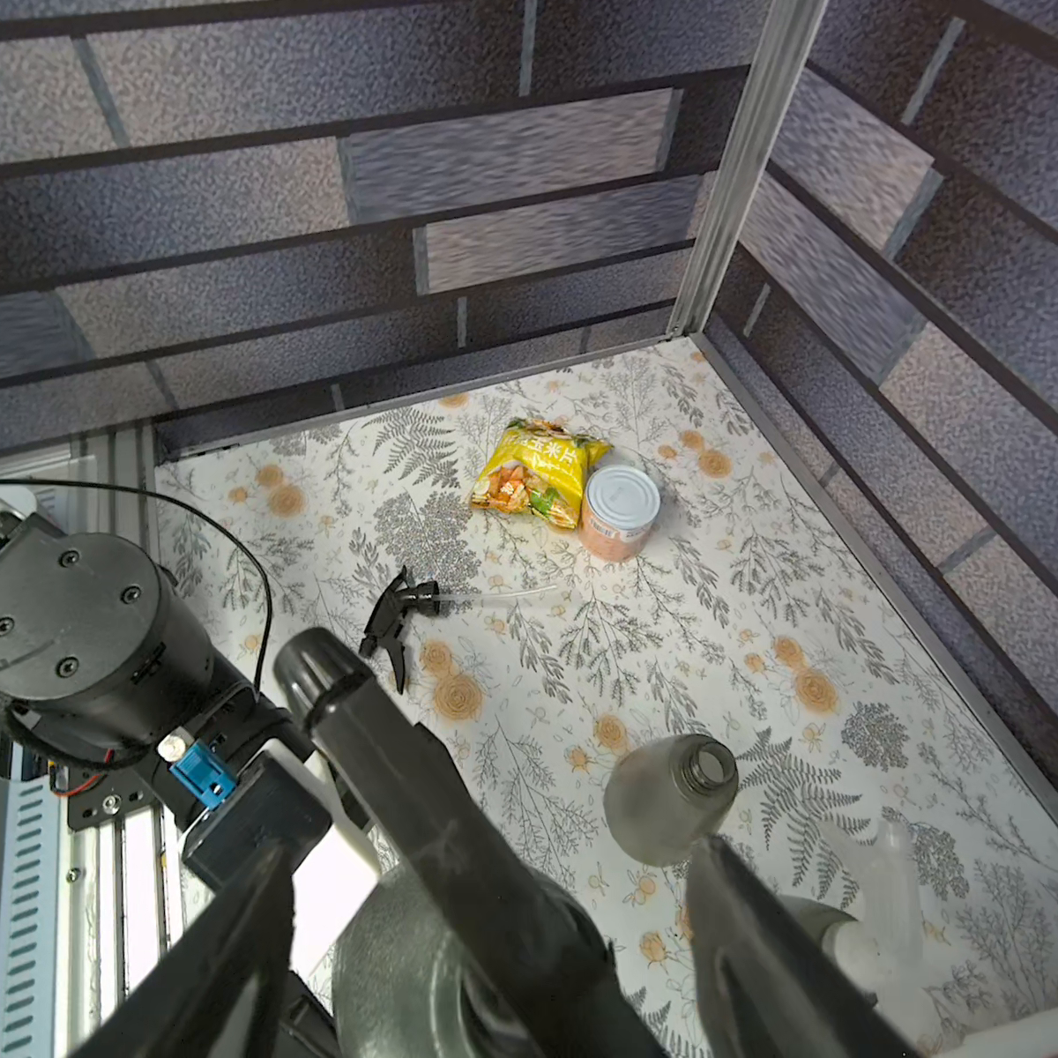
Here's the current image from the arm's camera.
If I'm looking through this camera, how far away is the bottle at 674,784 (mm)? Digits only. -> 387
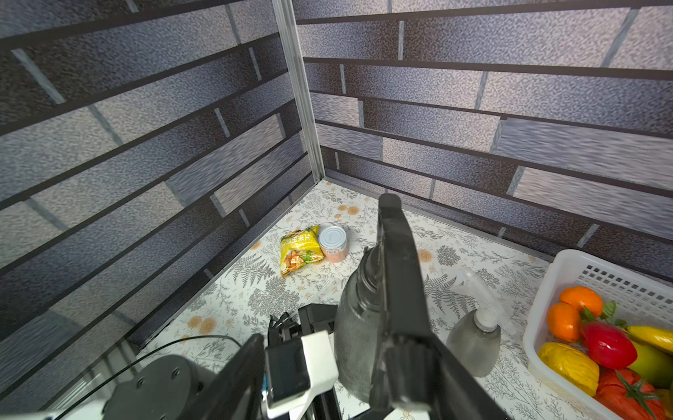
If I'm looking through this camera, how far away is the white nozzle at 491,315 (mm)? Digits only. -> 343
